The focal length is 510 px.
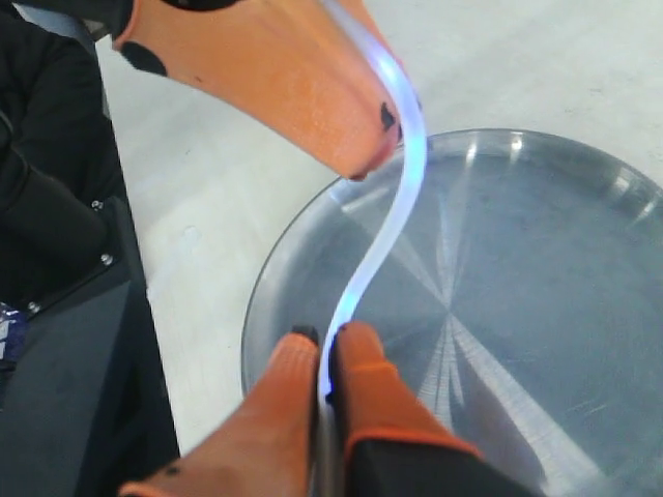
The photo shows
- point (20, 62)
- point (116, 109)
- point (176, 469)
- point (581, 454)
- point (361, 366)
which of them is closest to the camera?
point (176, 469)

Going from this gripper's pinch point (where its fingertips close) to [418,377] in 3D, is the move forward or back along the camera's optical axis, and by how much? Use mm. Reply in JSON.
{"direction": "forward", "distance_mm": 158}

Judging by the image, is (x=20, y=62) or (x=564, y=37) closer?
(x=564, y=37)

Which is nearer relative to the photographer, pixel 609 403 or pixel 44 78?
pixel 609 403

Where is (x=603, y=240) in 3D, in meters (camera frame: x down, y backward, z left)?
(0.008, -0.281, -0.149)

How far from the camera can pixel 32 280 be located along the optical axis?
380 millimetres

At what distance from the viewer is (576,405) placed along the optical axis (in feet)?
0.80

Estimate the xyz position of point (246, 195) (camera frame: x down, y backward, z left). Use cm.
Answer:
(-2.6, -42.2, 7.0)

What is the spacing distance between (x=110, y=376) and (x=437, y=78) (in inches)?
13.12

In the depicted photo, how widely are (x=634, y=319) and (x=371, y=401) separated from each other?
0.22 metres

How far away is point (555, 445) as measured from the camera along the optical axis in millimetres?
236

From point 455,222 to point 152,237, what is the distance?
0.835 ft

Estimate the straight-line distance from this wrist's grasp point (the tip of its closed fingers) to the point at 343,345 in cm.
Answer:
2.0

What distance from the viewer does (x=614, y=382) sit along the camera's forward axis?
0.793 ft

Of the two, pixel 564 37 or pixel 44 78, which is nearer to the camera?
pixel 564 37

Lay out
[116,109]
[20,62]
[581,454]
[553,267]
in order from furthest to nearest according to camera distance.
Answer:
1. [20,62]
2. [116,109]
3. [553,267]
4. [581,454]

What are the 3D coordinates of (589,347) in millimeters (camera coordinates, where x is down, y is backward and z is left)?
(60, -255, -128)

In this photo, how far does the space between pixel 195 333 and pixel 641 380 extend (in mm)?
266

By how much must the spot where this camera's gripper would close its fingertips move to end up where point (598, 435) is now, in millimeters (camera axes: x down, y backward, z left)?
(62, -112, -121)

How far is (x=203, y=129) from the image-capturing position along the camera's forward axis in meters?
0.51

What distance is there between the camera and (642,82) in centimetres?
34.2

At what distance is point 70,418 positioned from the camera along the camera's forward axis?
1.053 feet

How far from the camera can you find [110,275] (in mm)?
391

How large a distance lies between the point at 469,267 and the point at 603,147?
11.6 cm

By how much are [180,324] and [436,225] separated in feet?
0.63

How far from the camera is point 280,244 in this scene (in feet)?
1.16

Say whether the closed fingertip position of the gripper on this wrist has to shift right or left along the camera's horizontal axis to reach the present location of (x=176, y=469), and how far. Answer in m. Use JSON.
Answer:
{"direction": "left", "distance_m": 0.018}
